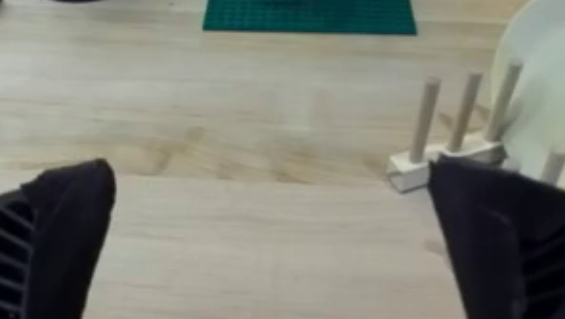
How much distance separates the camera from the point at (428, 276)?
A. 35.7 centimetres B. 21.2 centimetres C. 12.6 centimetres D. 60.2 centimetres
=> A
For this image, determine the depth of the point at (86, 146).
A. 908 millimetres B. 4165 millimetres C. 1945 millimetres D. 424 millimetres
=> D
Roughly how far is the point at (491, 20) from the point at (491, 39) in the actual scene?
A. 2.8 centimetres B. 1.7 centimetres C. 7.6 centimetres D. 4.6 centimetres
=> A
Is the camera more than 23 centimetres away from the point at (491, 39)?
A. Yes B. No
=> A
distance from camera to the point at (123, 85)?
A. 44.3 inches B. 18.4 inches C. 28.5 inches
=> B
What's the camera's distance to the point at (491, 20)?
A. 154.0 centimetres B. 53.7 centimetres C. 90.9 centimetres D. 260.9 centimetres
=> B
